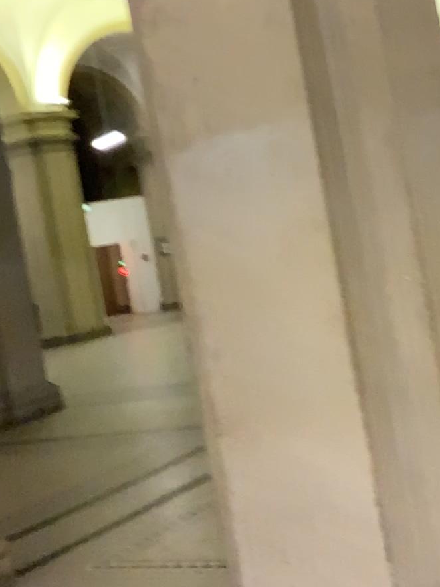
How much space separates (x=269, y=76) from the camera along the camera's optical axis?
3.11 meters

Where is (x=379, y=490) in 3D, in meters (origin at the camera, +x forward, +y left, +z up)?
(3.12, -0.47, -0.57)

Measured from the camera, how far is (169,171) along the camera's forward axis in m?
3.48

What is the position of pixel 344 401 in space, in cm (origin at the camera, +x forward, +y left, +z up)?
(312, -37, -31)

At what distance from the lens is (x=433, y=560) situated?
3.14 metres

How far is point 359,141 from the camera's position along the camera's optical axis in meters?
3.15

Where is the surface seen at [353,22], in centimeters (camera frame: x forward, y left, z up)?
(312, -40, 81)

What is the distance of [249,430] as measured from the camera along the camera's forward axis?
332 centimetres

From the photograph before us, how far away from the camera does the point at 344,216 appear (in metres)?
3.18

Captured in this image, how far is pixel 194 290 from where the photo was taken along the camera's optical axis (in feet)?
11.5

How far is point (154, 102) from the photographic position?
3.39 m

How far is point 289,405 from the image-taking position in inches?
127
